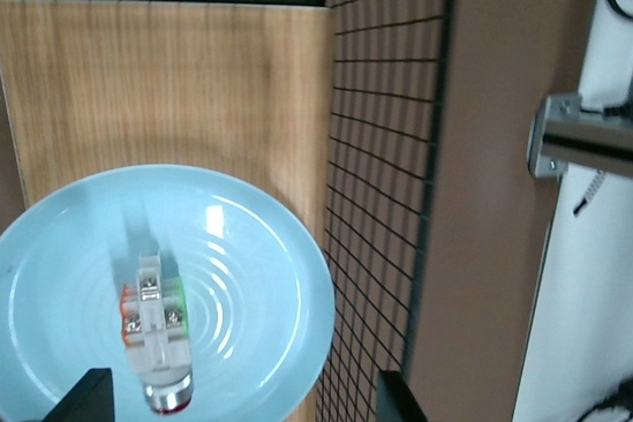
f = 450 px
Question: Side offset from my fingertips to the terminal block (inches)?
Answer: 1.8 left

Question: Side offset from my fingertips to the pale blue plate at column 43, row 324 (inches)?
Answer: 4.3 left

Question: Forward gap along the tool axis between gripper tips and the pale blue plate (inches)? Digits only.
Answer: 2.6

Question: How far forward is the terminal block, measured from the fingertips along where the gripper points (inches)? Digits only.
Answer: 1.9

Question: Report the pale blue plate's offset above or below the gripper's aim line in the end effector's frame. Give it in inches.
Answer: 0.2 up

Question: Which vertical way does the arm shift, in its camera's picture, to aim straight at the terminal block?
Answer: up

